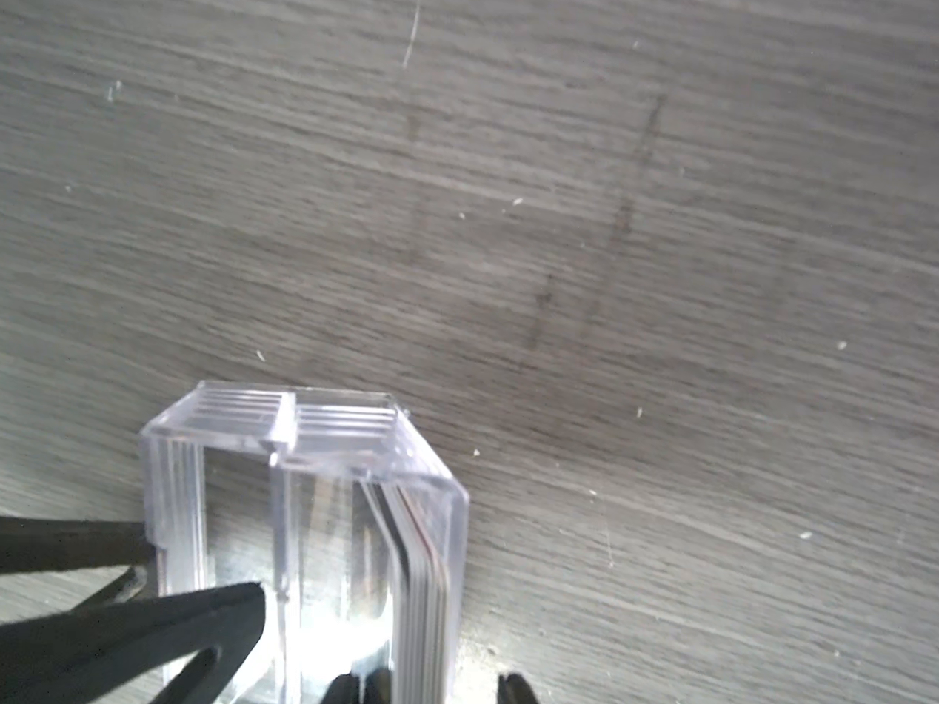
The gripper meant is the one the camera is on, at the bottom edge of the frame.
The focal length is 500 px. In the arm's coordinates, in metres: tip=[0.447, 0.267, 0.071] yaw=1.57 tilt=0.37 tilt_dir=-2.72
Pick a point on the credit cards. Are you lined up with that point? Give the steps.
Credit cards: at (418, 640)
Where the gripper would land: (433, 698)
Gap right in the image ≈ -0.003 m
Gap up in the image ≈ 0.011 m
Image right, in the arm's axes = (cos(yaw), sin(yaw)) = (cos(1.57), sin(1.57)) = (0.001, 1.000)
Image up, in the arm's axes = (-sin(yaw), cos(yaw)) = (-1.000, 0.001)
Move = gap right · image right + gap up · image up = -0.003 · (0.001, 1.000) + 0.011 · (-1.000, 0.001) = (-0.011, -0.003) m
New position = tip + move = (0.447, 0.267) + (-0.011, -0.003) = (0.436, 0.264) m
Distance to move = √((-0.011)² + (-0.003)²) = 0.011 m
Lined up (within 0.02 m)? 0.011 < 0.02, so yes
